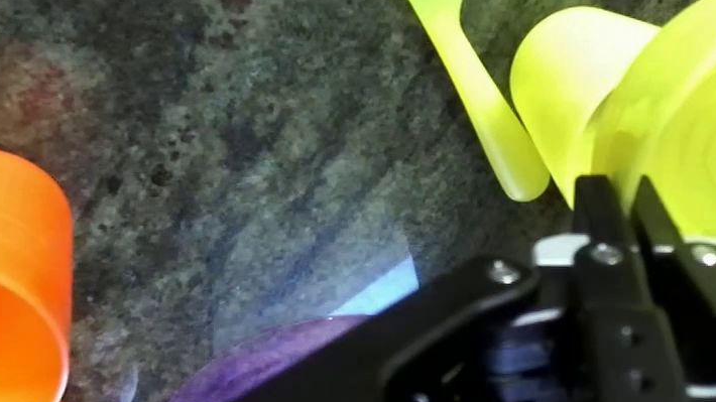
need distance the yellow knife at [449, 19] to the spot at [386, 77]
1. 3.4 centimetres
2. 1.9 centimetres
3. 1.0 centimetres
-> 1
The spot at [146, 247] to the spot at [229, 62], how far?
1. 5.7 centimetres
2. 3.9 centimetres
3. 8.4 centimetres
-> 3
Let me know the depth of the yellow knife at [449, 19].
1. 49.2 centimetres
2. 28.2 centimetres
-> 2
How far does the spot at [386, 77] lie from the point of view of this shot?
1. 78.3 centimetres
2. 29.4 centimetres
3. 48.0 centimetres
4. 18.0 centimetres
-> 2
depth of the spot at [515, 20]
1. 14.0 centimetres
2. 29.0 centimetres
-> 2
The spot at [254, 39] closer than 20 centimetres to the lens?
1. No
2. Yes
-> 1
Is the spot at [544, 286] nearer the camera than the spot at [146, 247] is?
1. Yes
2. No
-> 1
